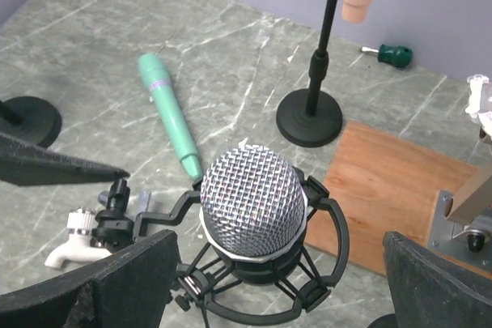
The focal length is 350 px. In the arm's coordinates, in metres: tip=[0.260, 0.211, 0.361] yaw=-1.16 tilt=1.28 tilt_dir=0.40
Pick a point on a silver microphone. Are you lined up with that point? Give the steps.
Silver microphone: pixel (252, 198)
Where the gripper would land if lowered straight down: (277, 236)
Offset right in the image ~ -0.010 m
Offset up in the image ~ 0.012 m
Image right, in the arm's axes = (cos(yaw), sin(yaw)) = (cos(-1.16), sin(-1.16)) = (0.399, -0.917)
Image up, in the arm's axes = (-sin(yaw), cos(yaw)) = (0.917, 0.399)
Move = offset right * image right + offset up * image up = -0.010 * (0.399, -0.917) + 0.012 * (0.917, 0.399) = (0.007, 0.014) m
New position = tip + move = (0.260, 0.211) + (0.007, 0.014) = (0.267, 0.225) m
Length of the move = sqrt(0.007**2 + 0.014**2) = 0.016 m
Lined up (within 0.02 m)? 0.016 < 0.02, so yes
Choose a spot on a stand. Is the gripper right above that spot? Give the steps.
Stand: pixel (309, 112)
Where the gripper would land if lowered straight down: (277, 236)
Offset right in the image ~ 0.042 m
Offset up in the image ~ 0.300 m
Image right, in the arm's axes = (cos(yaw), sin(yaw)) = (cos(-1.16), sin(-1.16)) = (0.399, -0.917)
Image up, in the arm's axes = (-sin(yaw), cos(yaw)) = (0.917, 0.399)
Move = offset right * image right + offset up * image up = 0.042 * (0.399, -0.917) + 0.300 * (0.917, 0.399) = (0.292, 0.081) m
New position = tip + move = (0.260, 0.211) + (0.292, 0.081) = (0.552, 0.292) m
Length of the move = sqrt(0.292**2 + 0.081**2) = 0.303 m
Lined up (within 0.02 m)? 0.303 >= 0.02, so no
